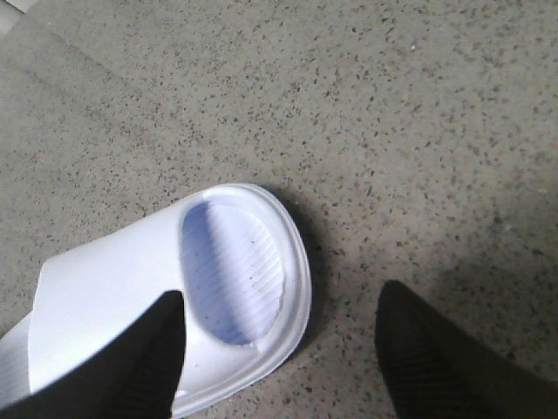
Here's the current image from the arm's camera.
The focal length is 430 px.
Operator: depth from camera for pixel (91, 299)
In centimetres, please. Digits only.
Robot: 18.8
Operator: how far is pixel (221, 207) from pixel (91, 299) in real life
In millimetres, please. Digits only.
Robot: 71
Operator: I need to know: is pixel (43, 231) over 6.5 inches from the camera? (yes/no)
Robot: yes
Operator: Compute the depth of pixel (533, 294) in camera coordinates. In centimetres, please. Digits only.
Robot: 14.7
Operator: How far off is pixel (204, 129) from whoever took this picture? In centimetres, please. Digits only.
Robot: 27.0
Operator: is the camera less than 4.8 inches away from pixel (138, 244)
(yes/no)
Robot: no
